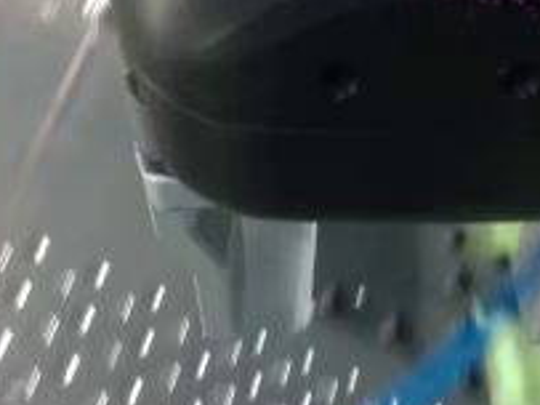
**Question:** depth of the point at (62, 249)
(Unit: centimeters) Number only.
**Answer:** 26.7

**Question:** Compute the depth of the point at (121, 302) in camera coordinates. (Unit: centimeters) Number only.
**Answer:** 26.4

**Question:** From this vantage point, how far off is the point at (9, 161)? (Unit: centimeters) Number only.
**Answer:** 28.1

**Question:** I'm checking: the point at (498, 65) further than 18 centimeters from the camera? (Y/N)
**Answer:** N

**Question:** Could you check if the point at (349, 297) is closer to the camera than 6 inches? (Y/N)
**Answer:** N

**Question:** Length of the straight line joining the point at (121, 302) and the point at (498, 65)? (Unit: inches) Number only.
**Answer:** 8.0

